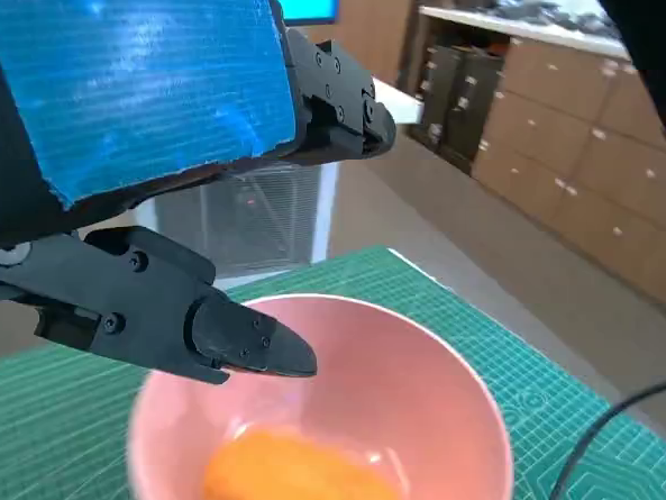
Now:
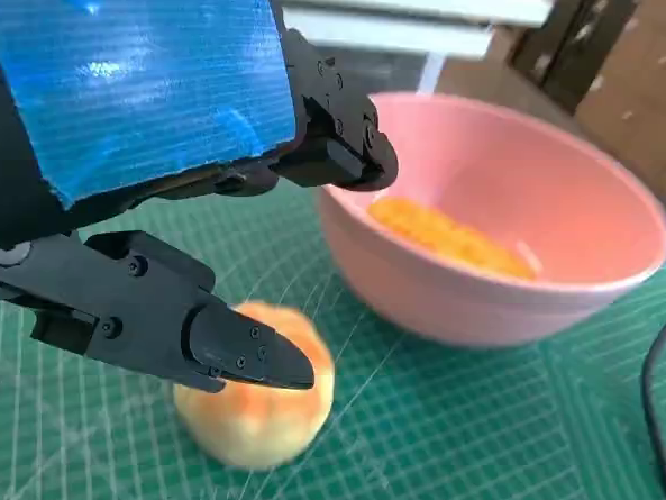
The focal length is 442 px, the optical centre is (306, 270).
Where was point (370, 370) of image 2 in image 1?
out of view
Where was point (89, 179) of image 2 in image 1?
on the gripper
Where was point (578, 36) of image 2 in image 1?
[459, 108]
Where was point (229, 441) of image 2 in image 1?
out of view
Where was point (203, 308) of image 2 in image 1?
on the gripper
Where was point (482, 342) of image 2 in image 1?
out of view
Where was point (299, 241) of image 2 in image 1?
hidden
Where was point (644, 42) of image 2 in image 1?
[511, 110]
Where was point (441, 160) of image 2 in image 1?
hidden
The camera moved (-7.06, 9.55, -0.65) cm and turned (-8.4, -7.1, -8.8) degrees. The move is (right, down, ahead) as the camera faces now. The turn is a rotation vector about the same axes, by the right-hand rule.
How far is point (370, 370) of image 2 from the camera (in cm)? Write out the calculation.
Same point in image 1: out of view, so can't triangulate
Depth ≈ 25.5 cm
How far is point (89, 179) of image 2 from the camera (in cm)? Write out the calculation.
Same point in image 1: it moves with the camera, so can't triangulate
Depth ≈ 5.5 cm
